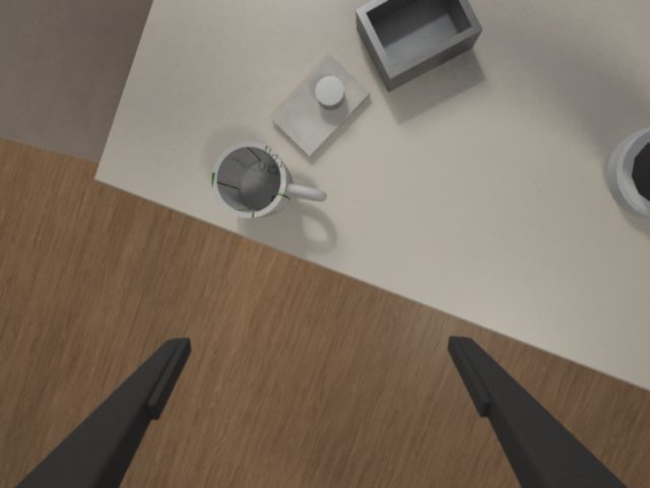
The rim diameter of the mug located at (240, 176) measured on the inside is 0.060 meters.
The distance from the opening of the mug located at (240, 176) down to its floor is 0.062 meters.
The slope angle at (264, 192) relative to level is 0 degrees.
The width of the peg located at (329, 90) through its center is 0.029 meters.
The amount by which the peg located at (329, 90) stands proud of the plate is 0.017 meters.
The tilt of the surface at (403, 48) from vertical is 90 degrees.
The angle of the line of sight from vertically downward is 6 degrees.
